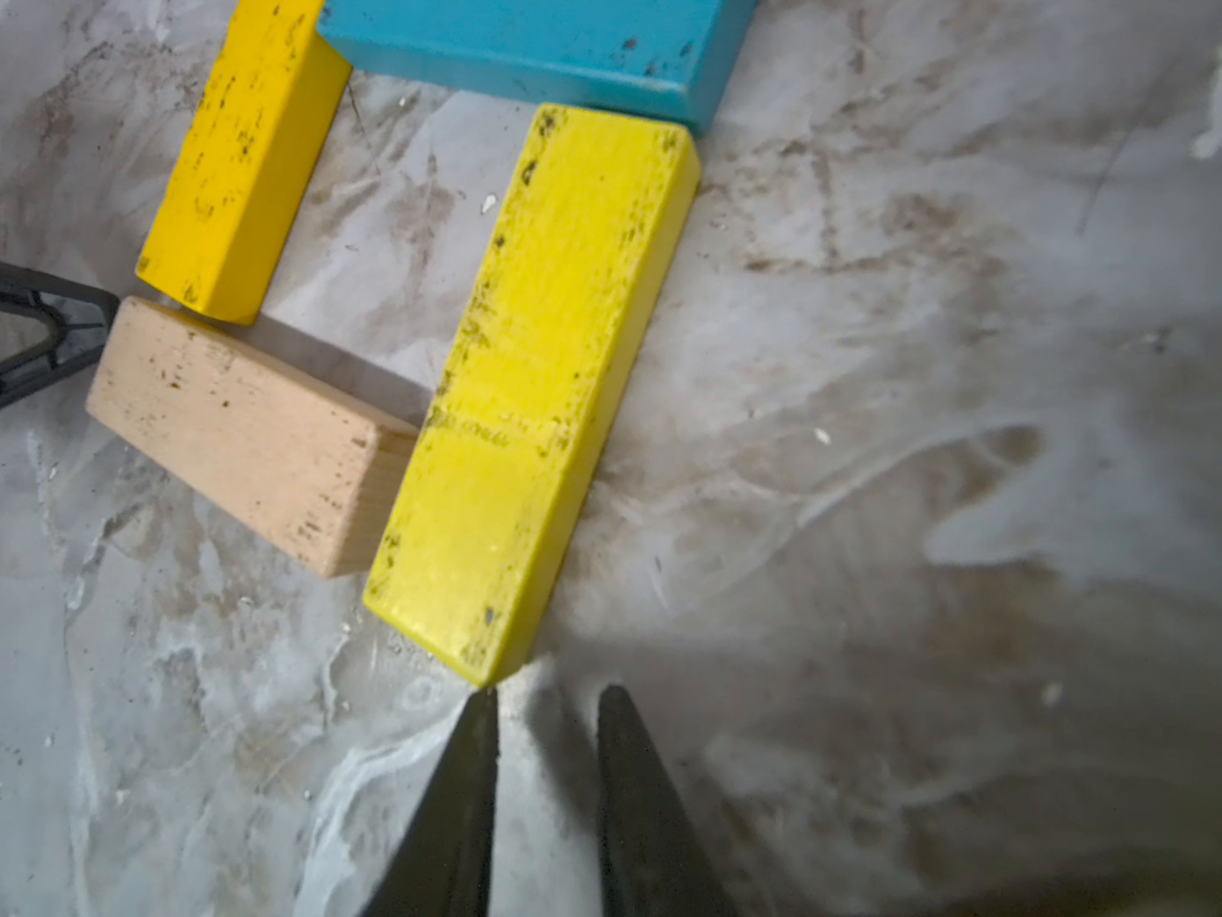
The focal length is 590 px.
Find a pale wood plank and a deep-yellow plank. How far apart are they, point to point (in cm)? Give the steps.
Pale wood plank: pixel (247, 429), depth ≈ 12.2 cm
Deep-yellow plank: pixel (243, 119), depth ≈ 13.7 cm
Offset across the image ≈ 6.7 cm
Depth offset = 13.7 − 12.2 = 1.5 cm
Distance = √(offset across the image² + depth offset²) = √(6.7² + 1.5²) = 6.9 cm
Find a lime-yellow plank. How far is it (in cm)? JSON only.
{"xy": [540, 382], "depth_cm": 9.6}
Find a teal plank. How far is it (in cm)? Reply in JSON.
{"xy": [540, 1], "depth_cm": 10.6}
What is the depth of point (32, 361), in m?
0.150
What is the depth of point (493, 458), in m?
0.098
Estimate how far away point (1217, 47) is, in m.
0.078
